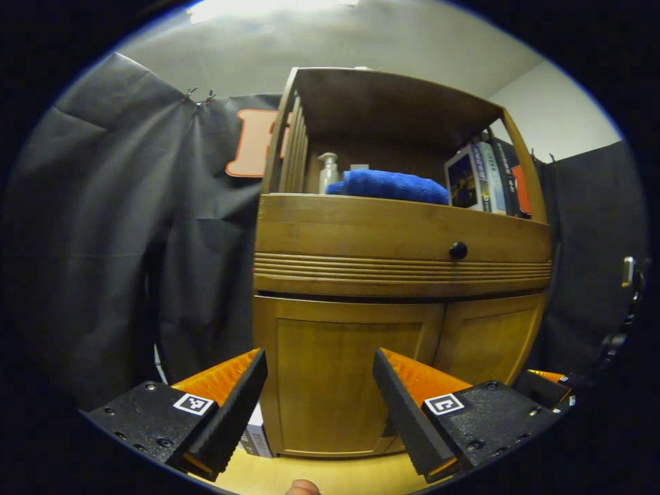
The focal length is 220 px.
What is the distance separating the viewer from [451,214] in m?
0.283

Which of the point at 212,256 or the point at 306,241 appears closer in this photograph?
the point at 306,241

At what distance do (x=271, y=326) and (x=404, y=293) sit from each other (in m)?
0.186

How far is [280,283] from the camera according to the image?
274 millimetres

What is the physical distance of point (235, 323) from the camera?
2.032 ft

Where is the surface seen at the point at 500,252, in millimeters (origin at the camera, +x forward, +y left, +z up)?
(276, -275, -7)

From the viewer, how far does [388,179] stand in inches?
12.15

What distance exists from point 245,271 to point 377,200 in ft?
1.651

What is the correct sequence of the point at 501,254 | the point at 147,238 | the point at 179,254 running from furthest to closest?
the point at 179,254 > the point at 147,238 > the point at 501,254

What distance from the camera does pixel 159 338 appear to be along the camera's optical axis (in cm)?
45.2

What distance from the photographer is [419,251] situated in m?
0.279

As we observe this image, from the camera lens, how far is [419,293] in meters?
0.275

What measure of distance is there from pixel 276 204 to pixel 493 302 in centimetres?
37.6

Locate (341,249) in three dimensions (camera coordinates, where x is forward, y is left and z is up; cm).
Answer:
(28.0, -1.5, -0.3)

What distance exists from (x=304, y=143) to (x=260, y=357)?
65.7 cm

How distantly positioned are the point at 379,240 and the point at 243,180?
556 mm

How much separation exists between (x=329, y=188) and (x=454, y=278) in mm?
253

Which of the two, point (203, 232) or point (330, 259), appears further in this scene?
point (203, 232)

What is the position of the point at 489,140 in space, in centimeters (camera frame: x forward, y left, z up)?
(42.2, -44.9, 34.2)

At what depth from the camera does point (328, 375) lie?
276mm

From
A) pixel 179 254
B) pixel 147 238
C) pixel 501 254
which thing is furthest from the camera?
pixel 179 254

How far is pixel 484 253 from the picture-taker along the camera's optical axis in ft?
0.909

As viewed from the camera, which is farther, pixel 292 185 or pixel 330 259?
pixel 292 185
